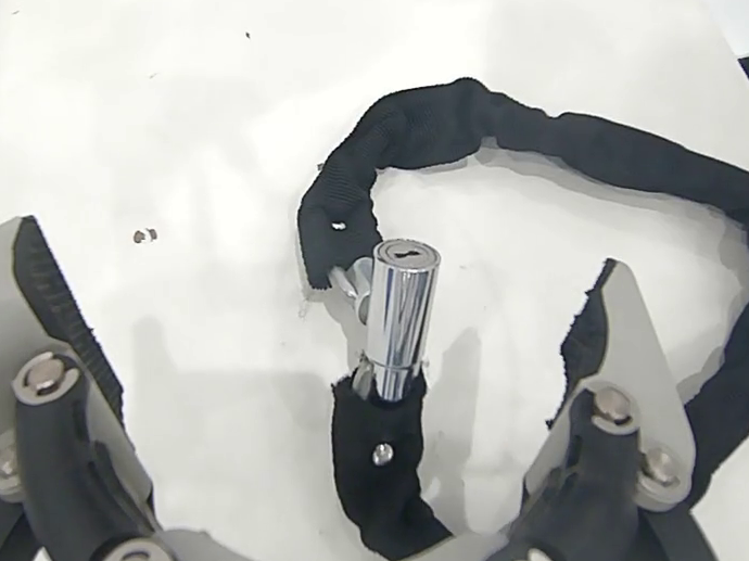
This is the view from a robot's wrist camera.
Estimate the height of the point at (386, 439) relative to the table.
31 millimetres.

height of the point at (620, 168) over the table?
16 millimetres.

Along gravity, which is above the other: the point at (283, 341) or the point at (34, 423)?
The point at (34, 423).

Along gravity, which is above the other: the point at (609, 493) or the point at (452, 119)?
The point at (609, 493).

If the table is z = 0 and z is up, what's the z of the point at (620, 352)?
103 millimetres.

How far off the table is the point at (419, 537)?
22 millimetres.

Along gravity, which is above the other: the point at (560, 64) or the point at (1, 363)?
The point at (1, 363).

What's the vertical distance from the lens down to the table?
197 millimetres.

